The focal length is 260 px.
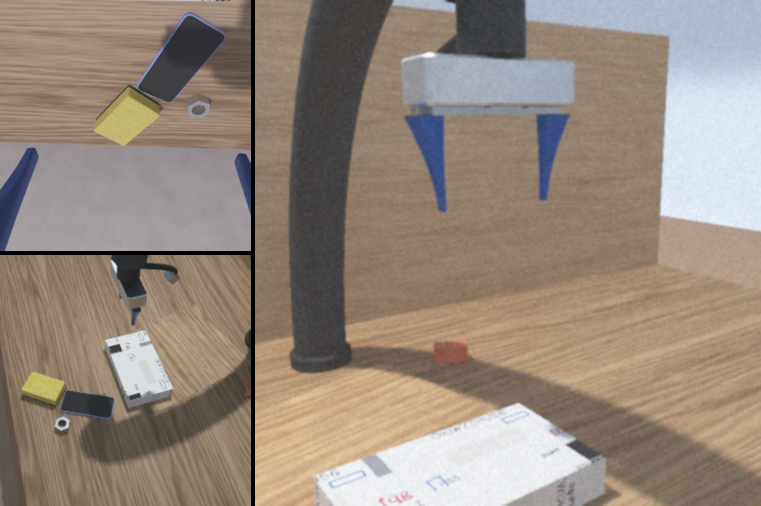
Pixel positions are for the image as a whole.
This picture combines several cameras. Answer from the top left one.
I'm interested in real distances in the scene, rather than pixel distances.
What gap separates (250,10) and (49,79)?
329 millimetres

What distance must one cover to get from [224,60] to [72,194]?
1.457 ft

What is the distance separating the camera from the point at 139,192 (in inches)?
24.70

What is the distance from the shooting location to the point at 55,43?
0.406 meters

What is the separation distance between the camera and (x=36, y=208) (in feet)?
1.972

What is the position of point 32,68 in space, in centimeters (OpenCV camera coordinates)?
(-15.3, -9.5, 44.0)

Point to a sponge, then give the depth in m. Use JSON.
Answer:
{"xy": [127, 115], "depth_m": 0.463}

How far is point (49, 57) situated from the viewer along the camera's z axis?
0.424 m

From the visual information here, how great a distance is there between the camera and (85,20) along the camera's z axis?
37.7 cm

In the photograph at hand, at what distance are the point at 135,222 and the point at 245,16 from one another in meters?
0.450

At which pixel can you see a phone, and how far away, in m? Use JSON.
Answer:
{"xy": [180, 57], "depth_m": 0.402}

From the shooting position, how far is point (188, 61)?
1.332ft

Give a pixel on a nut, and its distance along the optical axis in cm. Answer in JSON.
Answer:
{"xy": [198, 110], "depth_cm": 47.9}

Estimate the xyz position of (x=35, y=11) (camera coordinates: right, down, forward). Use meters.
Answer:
(-0.125, -0.158, 0.372)

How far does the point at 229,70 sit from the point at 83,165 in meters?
0.427

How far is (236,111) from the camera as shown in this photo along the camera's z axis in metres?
0.489

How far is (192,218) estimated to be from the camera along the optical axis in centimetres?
58.0
